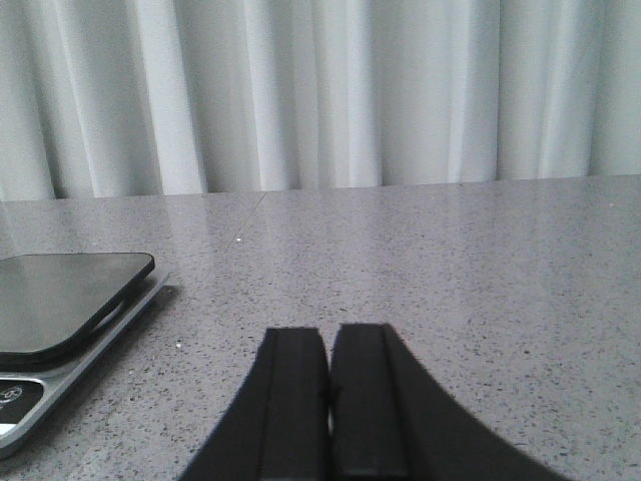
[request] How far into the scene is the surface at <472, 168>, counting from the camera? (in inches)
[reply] 27.7 in
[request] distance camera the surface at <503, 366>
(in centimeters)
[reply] 29.5 cm
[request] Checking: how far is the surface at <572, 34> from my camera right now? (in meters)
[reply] 0.620 m
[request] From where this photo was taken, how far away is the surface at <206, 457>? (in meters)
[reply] 0.068 m
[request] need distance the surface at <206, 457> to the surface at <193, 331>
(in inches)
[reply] 11.8 in
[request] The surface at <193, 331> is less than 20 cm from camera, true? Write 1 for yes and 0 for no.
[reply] 0
